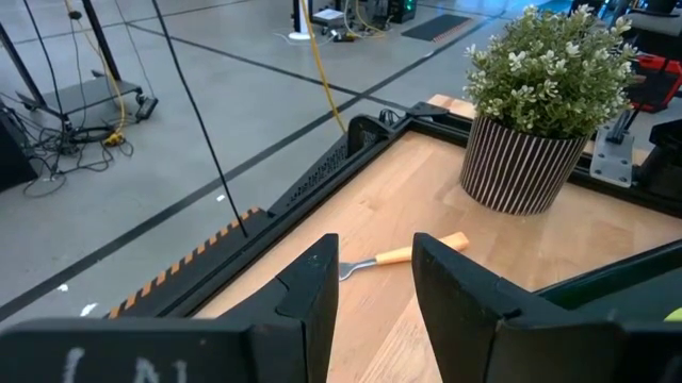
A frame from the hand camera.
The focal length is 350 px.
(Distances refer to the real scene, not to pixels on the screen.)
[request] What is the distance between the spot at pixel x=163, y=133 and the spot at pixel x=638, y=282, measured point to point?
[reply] 100.0 inches.
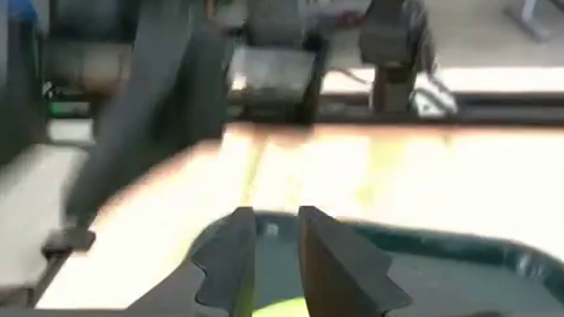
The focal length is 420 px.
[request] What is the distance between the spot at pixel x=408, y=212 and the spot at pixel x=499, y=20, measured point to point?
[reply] 121.7 inches.
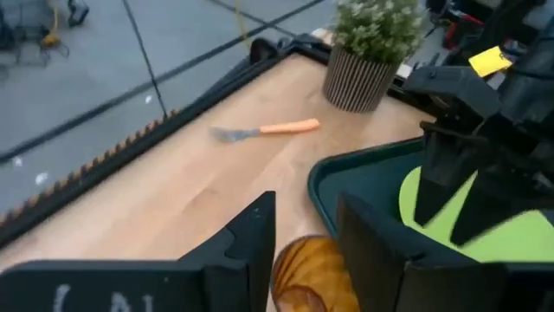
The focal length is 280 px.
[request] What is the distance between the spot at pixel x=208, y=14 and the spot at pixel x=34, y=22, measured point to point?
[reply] 55.3 inches.
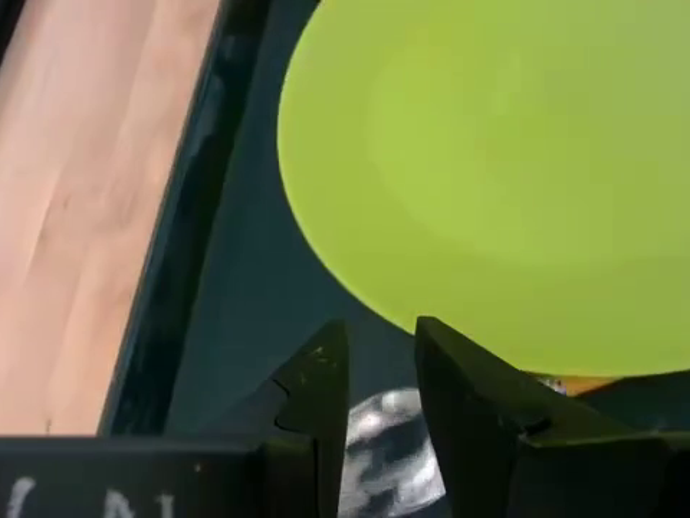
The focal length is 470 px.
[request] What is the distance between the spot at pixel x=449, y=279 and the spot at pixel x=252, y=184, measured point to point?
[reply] 5.1 inches.
